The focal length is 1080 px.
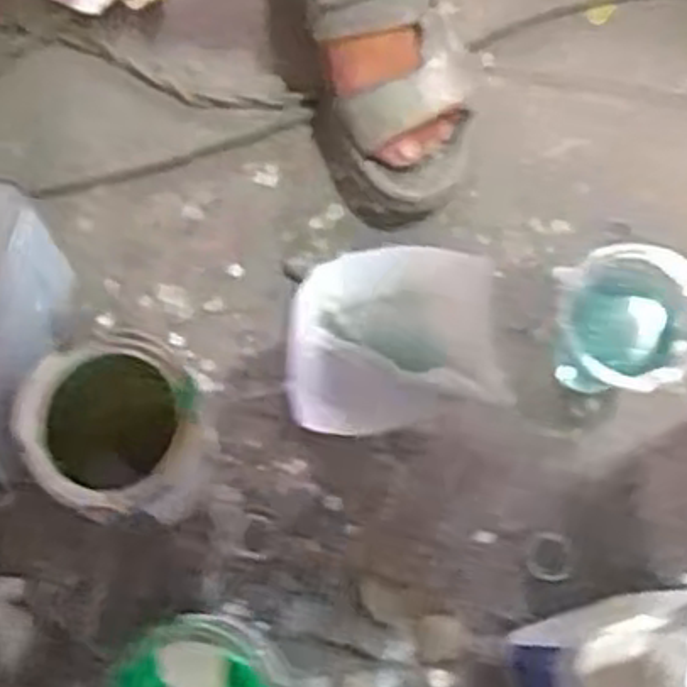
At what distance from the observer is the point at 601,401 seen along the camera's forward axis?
2.551ft

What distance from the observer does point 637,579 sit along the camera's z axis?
739 mm

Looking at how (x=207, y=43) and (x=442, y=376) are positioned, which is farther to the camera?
(x=207, y=43)

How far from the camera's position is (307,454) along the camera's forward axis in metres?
0.743

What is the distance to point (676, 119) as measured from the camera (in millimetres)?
841

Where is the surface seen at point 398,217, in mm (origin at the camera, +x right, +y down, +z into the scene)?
(38, -89, 795)

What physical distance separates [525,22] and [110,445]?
17.29 inches

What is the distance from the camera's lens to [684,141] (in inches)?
32.94

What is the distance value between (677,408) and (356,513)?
0.779 feet

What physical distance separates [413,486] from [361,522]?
0.043 m

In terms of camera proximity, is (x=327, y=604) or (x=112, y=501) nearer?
(x=112, y=501)

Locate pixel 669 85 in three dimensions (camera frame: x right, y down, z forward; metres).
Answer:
(0.237, -0.187, 0.848)

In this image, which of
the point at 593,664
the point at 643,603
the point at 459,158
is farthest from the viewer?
the point at 459,158

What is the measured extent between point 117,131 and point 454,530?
0.372 metres

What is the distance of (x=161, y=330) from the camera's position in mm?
755

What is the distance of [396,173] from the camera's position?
2.528ft

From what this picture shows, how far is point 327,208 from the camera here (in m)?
0.790

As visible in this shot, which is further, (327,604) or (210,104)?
(210,104)

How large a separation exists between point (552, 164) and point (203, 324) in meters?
0.280

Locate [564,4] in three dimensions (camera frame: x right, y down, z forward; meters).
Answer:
(0.162, -0.252, 0.858)

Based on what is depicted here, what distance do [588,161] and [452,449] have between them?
0.796 ft

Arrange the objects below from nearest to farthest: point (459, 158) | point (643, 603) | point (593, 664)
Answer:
point (593, 664) → point (643, 603) → point (459, 158)

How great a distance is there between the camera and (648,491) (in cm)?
75.7
